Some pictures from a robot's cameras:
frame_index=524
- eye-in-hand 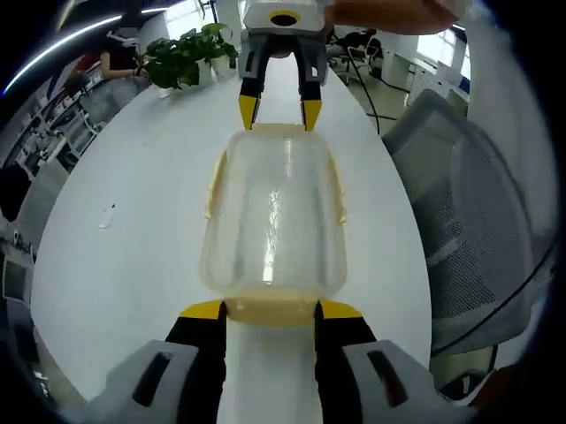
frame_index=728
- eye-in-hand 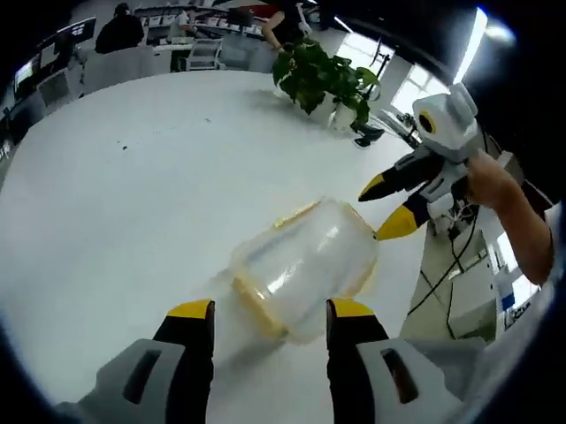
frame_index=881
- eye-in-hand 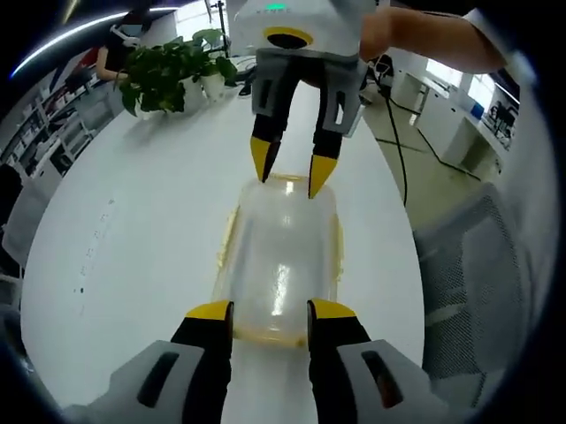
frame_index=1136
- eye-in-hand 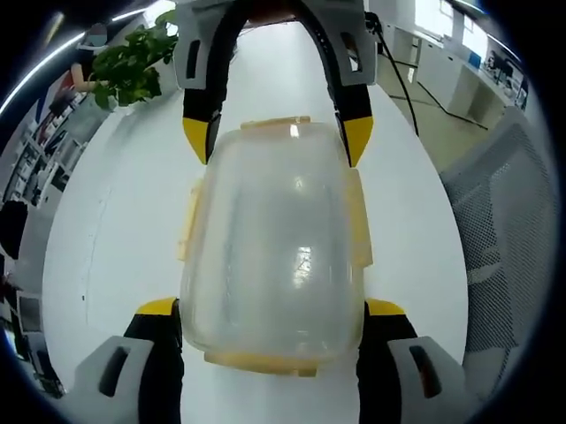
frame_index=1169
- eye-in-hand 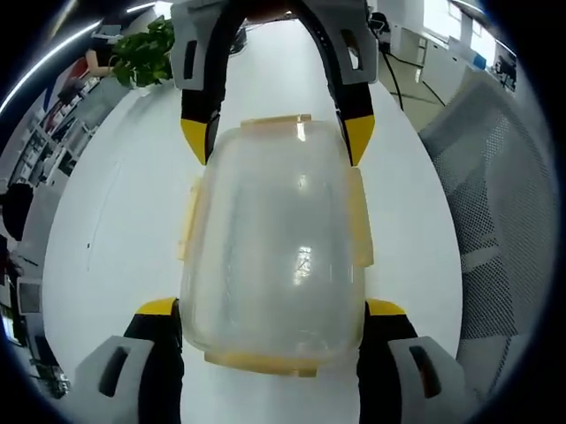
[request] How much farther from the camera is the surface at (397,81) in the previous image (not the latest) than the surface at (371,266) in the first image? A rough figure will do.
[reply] 1286 millimetres
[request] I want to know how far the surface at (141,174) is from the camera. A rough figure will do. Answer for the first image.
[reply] roughly 338 millimetres
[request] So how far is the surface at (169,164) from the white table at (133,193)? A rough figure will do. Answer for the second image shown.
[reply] roughly 84 millimetres
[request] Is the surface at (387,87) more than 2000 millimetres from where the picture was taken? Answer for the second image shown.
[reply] yes
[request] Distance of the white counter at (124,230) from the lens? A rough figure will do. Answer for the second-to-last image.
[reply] roughly 220 millimetres
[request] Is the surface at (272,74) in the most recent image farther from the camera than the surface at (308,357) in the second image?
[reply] yes
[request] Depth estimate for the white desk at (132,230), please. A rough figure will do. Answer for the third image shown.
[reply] roughly 258 millimetres
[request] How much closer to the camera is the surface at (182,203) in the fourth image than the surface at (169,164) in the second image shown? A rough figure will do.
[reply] 56 millimetres
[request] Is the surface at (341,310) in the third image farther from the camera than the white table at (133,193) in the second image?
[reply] no
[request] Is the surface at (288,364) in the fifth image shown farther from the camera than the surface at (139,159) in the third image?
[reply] no
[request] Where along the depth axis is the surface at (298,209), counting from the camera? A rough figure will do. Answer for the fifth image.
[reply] roughly 118 millimetres
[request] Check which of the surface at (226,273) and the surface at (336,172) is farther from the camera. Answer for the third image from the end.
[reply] the surface at (336,172)
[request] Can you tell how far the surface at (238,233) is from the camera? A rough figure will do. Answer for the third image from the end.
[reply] roughly 259 millimetres
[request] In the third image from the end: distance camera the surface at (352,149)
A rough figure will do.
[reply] roughly 366 millimetres
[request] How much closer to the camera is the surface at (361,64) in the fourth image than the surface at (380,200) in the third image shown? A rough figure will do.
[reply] 215 millimetres
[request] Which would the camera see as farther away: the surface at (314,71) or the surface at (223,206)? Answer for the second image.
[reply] the surface at (314,71)
